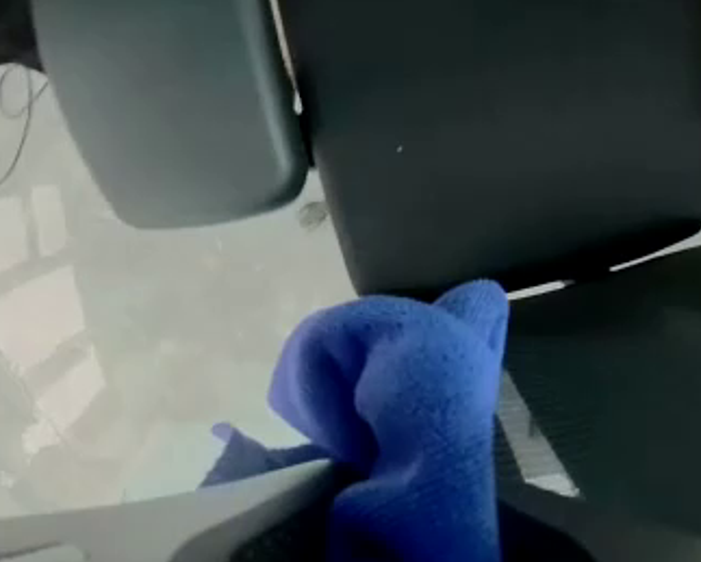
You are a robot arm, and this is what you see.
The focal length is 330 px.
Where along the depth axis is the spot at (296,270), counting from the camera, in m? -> Roughly 0.839 m
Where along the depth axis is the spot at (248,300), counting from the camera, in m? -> Roughly 0.868 m
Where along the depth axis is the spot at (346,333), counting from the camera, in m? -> Roughly 0.089 m
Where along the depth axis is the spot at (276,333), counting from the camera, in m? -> Roughly 0.870 m
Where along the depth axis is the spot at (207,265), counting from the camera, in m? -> Roughly 0.864 m
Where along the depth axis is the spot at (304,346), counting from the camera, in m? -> Roughly 0.095 m
